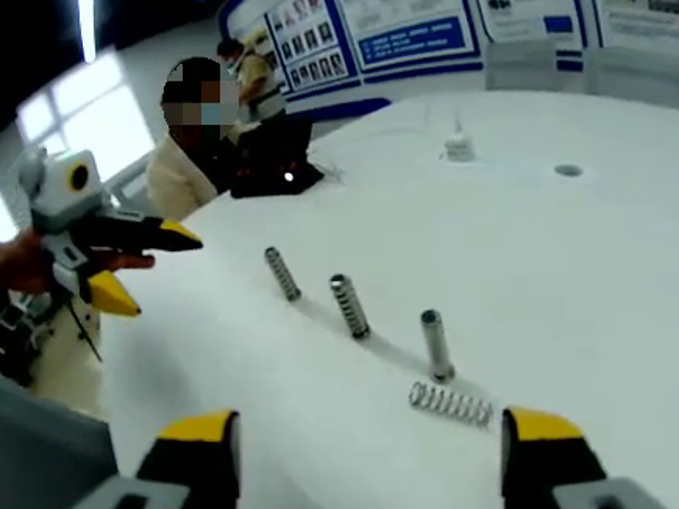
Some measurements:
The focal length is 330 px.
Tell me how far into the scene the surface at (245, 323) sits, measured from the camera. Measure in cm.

about 31.6 centimeters

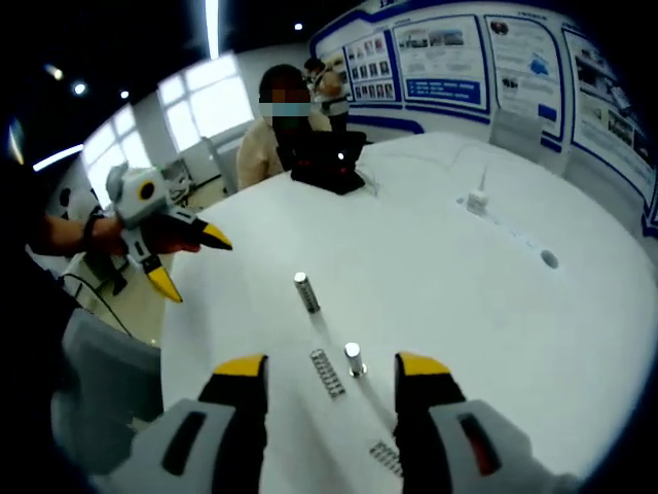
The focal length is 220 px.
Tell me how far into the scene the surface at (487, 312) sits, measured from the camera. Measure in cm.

about 19.7 centimeters

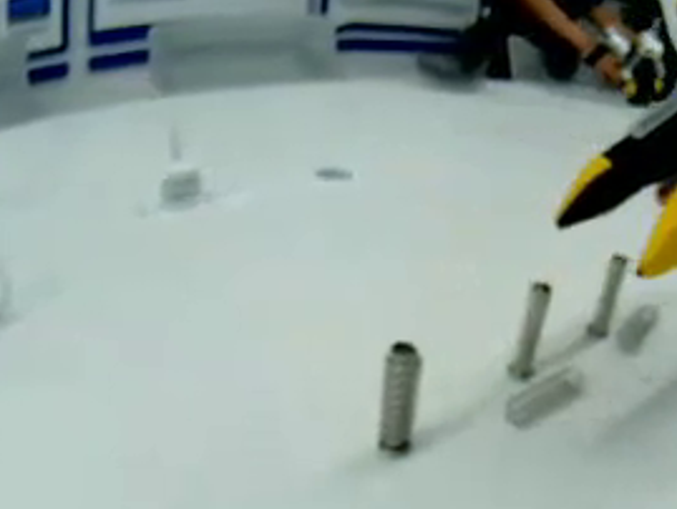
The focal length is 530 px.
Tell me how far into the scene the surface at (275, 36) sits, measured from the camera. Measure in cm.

about 109.6 centimeters

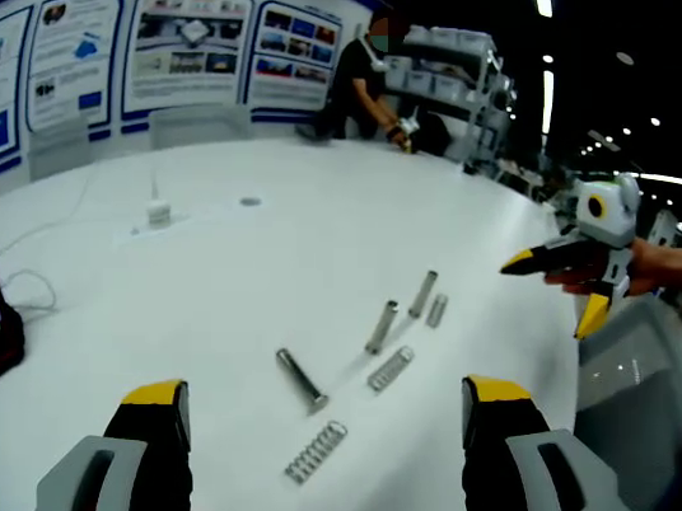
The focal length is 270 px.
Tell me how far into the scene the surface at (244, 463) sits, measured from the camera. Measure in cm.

about 13.1 centimeters

